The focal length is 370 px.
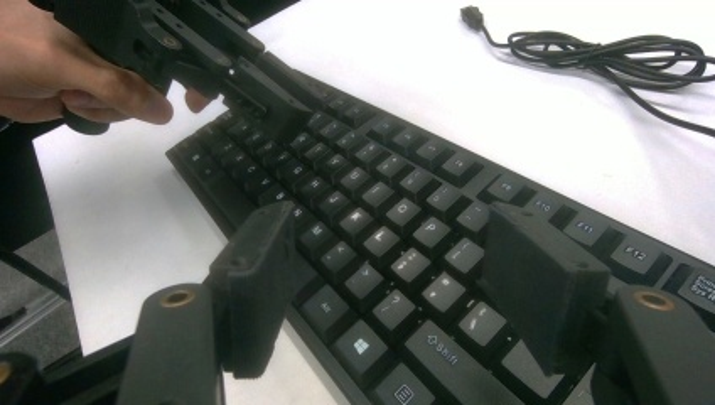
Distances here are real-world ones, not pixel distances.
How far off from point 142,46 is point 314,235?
11.7 cm

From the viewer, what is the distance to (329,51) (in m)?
0.366

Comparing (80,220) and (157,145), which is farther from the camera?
(157,145)

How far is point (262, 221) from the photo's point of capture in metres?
0.086

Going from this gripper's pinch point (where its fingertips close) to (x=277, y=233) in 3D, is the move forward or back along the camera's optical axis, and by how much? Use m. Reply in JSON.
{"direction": "back", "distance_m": 0.030}

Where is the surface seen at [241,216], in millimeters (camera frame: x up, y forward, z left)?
(-8, 210, 66)

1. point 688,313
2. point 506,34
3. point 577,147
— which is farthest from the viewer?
point 506,34

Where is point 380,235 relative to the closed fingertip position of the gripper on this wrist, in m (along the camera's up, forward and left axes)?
(-0.009, 0.062, -0.002)

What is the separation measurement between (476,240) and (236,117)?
0.206 m

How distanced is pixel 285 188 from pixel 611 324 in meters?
0.184

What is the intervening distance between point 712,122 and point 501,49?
5.81 inches

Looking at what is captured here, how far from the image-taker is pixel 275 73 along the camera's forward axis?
0.662 feet

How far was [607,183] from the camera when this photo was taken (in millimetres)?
189

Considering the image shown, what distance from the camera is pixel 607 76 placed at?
23.6cm

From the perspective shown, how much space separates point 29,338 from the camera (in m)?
1.043

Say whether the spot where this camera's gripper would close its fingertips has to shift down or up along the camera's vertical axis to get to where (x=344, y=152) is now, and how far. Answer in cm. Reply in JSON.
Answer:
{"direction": "up", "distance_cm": 3.7}

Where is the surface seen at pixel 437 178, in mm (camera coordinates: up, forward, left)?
(13, 194, -42)

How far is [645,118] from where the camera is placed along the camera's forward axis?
0.212m

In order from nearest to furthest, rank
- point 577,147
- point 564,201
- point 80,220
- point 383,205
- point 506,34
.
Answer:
point 564,201
point 383,205
point 577,147
point 80,220
point 506,34

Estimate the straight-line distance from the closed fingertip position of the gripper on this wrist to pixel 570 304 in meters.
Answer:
0.056

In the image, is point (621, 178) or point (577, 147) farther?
point (577, 147)

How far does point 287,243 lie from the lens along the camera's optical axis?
3.46 inches

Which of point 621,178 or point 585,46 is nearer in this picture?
point 621,178

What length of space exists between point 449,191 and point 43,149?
1.331 feet

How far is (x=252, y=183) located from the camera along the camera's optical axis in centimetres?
22.6

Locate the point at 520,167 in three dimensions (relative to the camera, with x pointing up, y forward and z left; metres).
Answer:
(0.020, 0.209, -0.093)

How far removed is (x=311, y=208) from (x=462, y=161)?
8.5 centimetres
